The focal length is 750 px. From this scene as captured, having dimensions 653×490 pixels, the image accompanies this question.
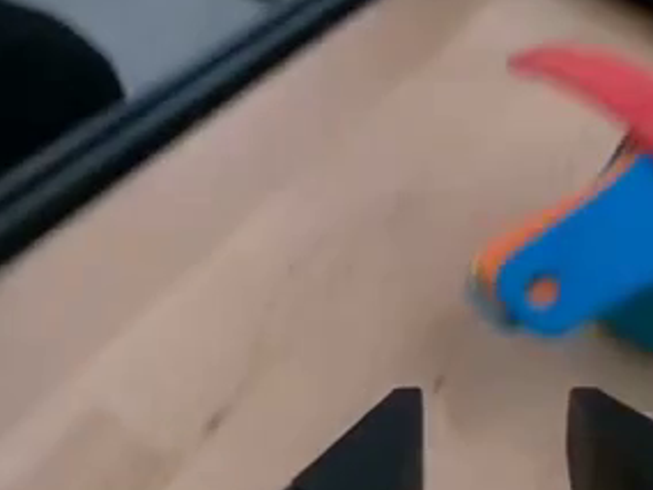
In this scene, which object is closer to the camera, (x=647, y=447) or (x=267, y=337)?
(x=647, y=447)

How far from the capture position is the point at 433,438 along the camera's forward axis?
0.234 metres

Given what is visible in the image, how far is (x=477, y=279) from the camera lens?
22.7cm

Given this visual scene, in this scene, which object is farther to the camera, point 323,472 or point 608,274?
point 608,274

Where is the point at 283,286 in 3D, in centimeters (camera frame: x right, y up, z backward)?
(-1.4, -1.5, -26.9)

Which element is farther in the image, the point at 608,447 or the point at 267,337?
the point at 267,337

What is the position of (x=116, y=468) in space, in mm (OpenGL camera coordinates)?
(-60, -65, -218)

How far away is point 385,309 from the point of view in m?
0.267

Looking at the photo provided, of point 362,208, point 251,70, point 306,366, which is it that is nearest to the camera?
point 306,366

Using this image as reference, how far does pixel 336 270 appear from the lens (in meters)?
0.276

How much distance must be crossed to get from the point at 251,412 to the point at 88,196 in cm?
11.0

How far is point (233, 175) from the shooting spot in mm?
303

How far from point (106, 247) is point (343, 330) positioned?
0.088 meters

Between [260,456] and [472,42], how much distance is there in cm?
25.2

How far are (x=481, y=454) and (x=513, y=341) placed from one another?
0.159 feet

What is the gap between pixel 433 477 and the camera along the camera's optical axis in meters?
0.224

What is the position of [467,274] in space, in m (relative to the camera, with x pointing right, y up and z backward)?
(0.055, -0.012, -0.281)

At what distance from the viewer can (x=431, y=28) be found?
0.388 m

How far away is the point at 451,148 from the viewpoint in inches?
12.97

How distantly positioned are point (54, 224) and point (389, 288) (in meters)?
0.122

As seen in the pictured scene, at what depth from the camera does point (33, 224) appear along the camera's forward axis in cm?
27.4

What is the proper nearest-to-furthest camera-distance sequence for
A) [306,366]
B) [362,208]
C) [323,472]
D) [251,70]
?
[323,472], [306,366], [362,208], [251,70]

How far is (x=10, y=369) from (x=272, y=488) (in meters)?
0.088
